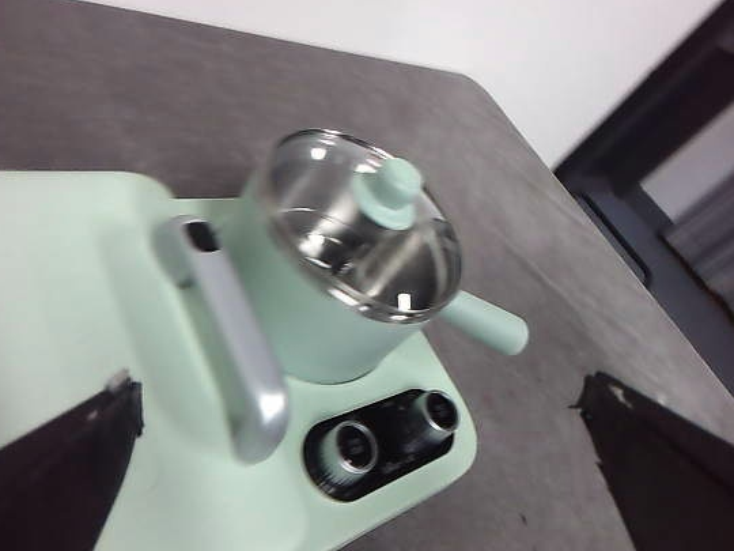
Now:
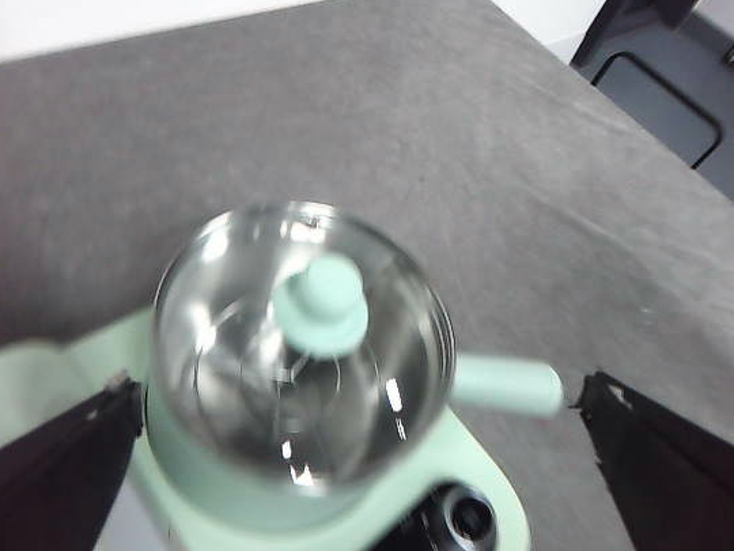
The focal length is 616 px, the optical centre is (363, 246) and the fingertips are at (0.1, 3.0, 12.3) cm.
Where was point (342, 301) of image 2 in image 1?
[406, 190]
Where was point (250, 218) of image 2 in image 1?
[341, 140]
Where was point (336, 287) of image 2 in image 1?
[404, 180]
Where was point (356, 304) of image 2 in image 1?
[413, 198]
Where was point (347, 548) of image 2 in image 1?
[342, 404]
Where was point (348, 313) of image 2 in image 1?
[406, 203]
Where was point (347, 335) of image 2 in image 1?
[400, 219]
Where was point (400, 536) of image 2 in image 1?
[381, 408]
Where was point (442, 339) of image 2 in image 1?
[451, 260]
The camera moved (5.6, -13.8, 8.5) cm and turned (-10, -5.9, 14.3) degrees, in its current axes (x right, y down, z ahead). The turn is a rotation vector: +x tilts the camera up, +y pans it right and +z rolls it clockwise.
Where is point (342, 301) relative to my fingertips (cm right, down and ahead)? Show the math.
Match in image 1: (406, 190)
Lens distortion: small
Corrected for the turn = (406, 190) rotated by (10, 5.9, -14.3) degrees = (443, 61)
Parallax in y = 61 - 301 = -240 px
Pixels from centre = 61 - 246 = -185 px
Depth = (focal length * move down - pixels from centre * move ahead) / parallax = (616 * (-13.8) - (-185) * 8.5) / (-240) = (-8500.8 - (-1572.5)) / (-240) = -6928.3 / (-240) = 28.9 cm
Right of the camera = (x - centre x) * depth / focal length = (342 - 363) * 28.9 / 616 = -1.0 cm
Down from the camera = (y - centre y) * depth / focal length = (301 - 246) * 28.9 / 616 = 2.6 cm
Offset = (right, down, depth) - fingertips = (-1.0, 2.6, 28.9) - (0.1, 3.0, 12.3) = (-1.1, -0.4, 16.6) cm
Between the fingers? no
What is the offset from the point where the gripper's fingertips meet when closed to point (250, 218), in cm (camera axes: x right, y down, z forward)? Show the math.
Match in image 1: (341, 140)
Lens distortion: small
Corrected for the turn = (341, 140) rotated by (10, 5.9, -14.3) degrees = (364, 27)
Parallax in y = 27 - 218 = -191 px
Pixels from centre = 27 - 246 = -219 px
Depth = (focal length * move down - pixels from centre * move ahead) / parallax = (616 * (-13.8) - (-219) * 8.5) / (-191) = (-8500.8 - (-1861.5)) / (-191) = -6639.3 / (-191) = 34.8 cm
Right of the camera = (x - centre x) * depth / focal length = (250 - 363) * 34.8 / 616 = -6.4 cm
Down from the camera = (y - centre y) * depth / focal length = (218 - 246) * 34.8 / 616 = -1.6 cm
Offset = (right, down, depth) - fingertips = (-6.4, -1.6, 34.8) - (0.1, 3.0, 12.3) = (-6.5, -4.6, 22.5) cm
Between the fingers? no
